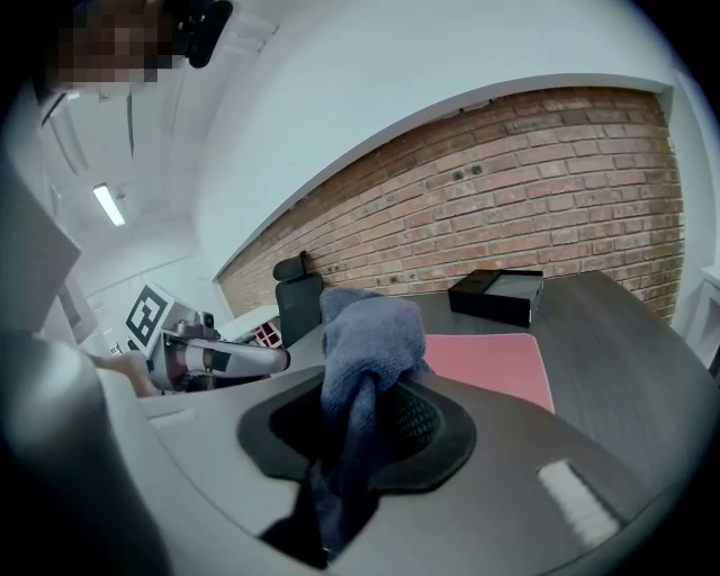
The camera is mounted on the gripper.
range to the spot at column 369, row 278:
0.91 m
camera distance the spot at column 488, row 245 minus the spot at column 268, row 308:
-1.06 m
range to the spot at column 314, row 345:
0.62 m
